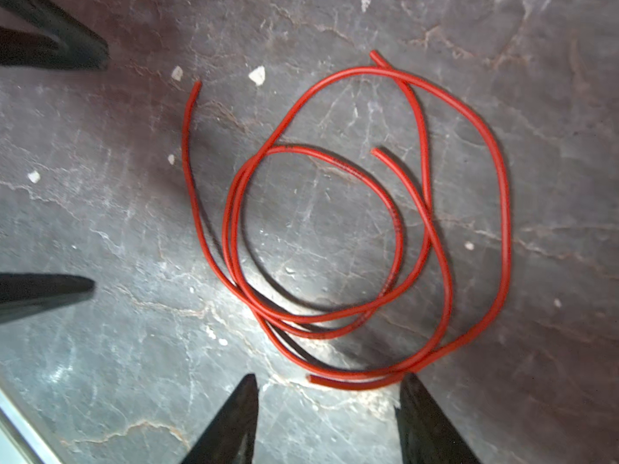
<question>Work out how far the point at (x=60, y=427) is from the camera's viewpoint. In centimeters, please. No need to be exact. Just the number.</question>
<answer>19</answer>
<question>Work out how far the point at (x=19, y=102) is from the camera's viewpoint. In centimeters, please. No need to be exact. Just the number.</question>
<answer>20</answer>
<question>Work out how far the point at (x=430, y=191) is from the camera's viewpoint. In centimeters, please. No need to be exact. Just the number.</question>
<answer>13</answer>
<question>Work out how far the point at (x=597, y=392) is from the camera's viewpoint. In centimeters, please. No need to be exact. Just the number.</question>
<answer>11</answer>
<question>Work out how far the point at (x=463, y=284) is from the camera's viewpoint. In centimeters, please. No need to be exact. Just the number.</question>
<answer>12</answer>
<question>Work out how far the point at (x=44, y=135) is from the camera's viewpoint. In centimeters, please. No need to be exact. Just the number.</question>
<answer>19</answer>
